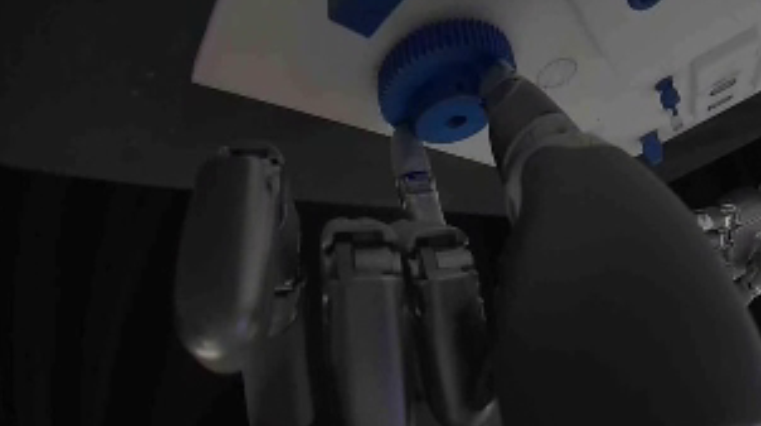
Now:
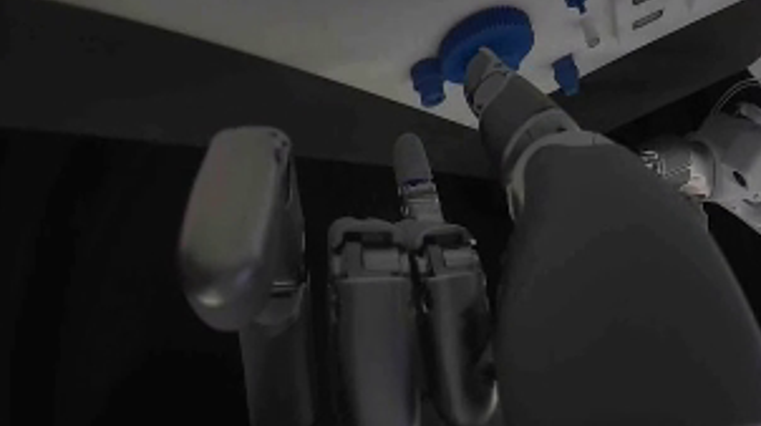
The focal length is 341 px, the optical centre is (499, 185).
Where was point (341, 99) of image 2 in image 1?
[478, 174]
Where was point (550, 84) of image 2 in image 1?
[638, 151]
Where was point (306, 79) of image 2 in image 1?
[458, 162]
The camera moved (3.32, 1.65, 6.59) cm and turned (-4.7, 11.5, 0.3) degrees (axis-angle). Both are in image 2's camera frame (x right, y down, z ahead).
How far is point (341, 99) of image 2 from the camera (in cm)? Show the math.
In image 1: (478, 174)
Lens distortion: too large to triangulate
Depth ≈ 22.1 cm
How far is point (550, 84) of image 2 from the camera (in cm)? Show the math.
In image 1: (638, 151)
Lens distortion: too large to triangulate
Depth ≈ 33.6 cm
